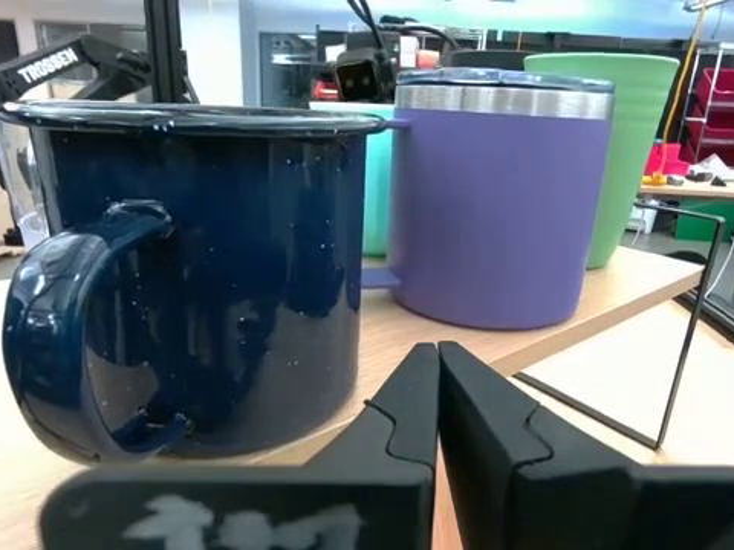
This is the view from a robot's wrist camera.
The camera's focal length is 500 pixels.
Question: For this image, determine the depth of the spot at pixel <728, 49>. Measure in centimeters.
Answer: 432.2

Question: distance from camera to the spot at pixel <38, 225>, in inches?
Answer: 7.8

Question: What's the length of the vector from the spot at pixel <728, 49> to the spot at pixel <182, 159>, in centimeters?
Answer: 573.8

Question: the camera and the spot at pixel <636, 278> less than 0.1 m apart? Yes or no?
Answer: no

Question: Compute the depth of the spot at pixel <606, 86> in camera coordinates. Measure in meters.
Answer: 0.193

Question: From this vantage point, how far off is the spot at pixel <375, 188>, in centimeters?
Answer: 28.0

